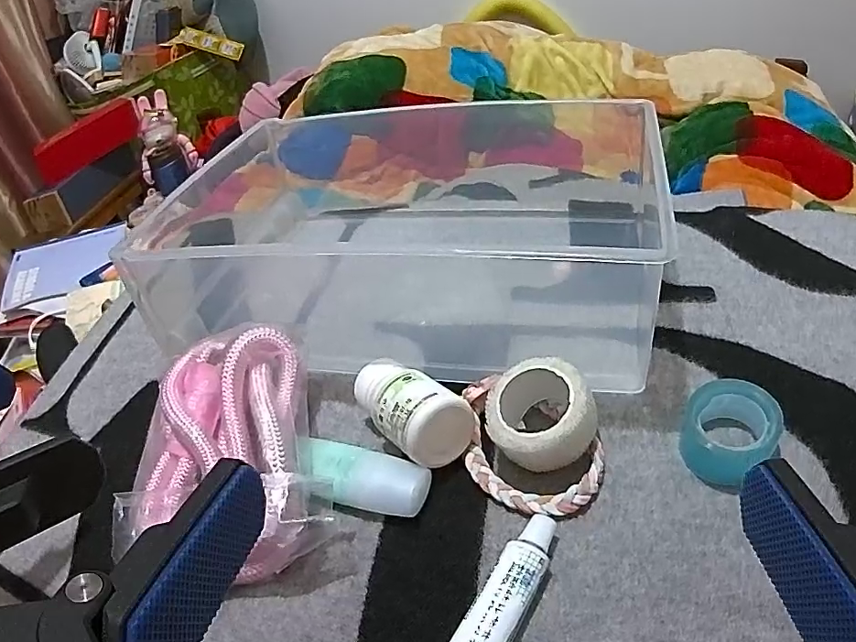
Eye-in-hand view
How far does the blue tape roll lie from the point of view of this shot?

Around 207 mm.

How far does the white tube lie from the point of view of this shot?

Around 147 mm.

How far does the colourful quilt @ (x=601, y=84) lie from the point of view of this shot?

Around 838 mm.

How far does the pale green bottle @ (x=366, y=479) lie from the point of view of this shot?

Around 195 mm.

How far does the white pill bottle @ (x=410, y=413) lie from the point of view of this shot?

Around 197 mm.

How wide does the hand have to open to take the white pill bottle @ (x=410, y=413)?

Somewhere near 29 mm.

